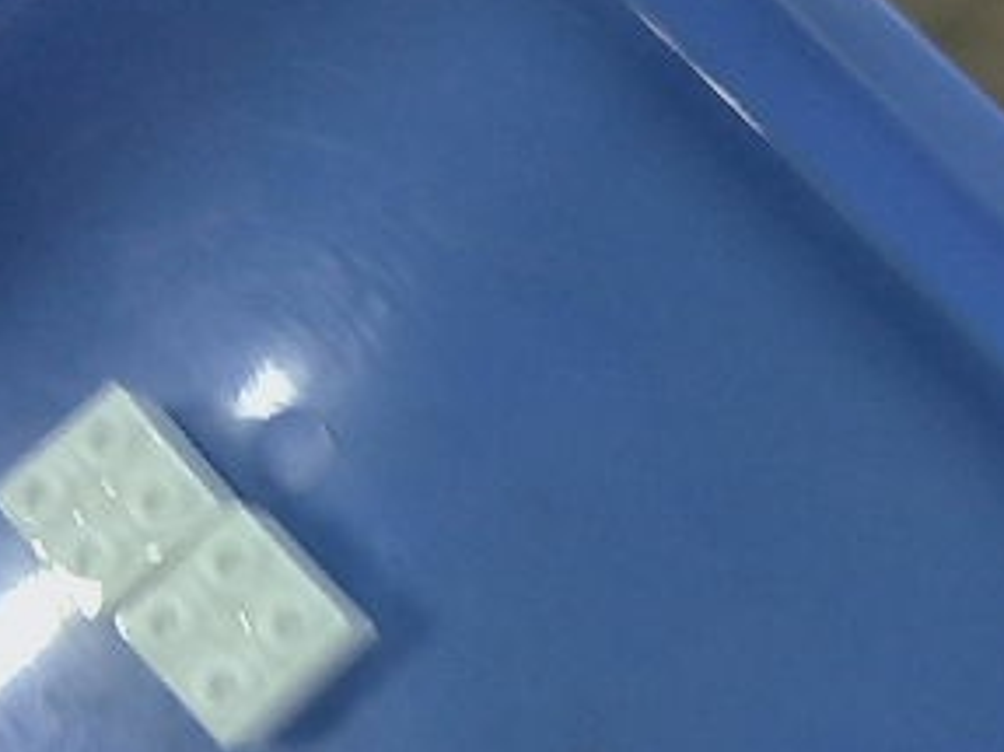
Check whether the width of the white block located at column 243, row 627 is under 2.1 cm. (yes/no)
no
